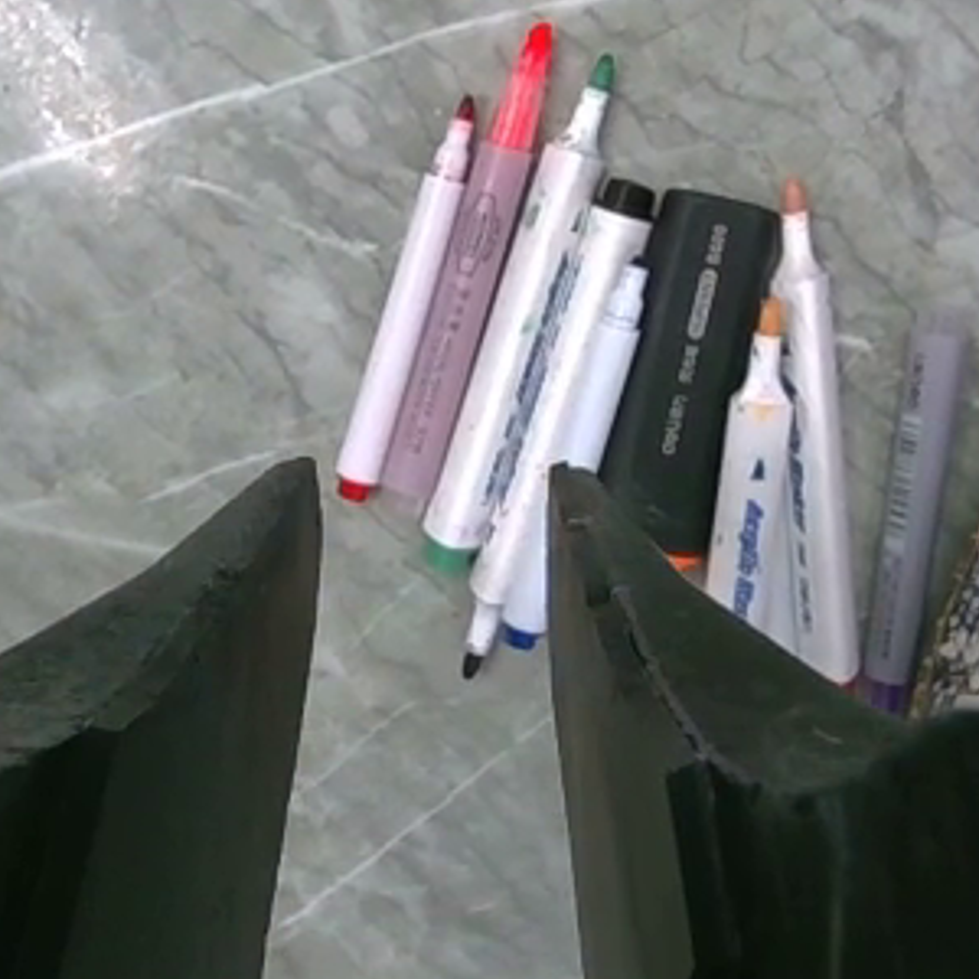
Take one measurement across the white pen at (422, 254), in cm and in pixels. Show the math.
Actual size: about 8.6 cm
Edges: (349, 497), (470, 100)
Apparent size = sqrt((470 - 349)^2 + (497 - 100)^2) = 415 px
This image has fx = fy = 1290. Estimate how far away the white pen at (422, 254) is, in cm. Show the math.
Depth = focal length * actual size / apparent size = 1290 * 8.6 / 415 = 26.7 cm
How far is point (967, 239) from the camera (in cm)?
26.4
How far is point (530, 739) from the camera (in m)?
0.287
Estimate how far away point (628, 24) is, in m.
0.262
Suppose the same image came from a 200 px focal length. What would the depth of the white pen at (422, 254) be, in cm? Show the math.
Depth = focal length * actual size / apparent size = 200 * 8.6 / 415 = 4.1 cm
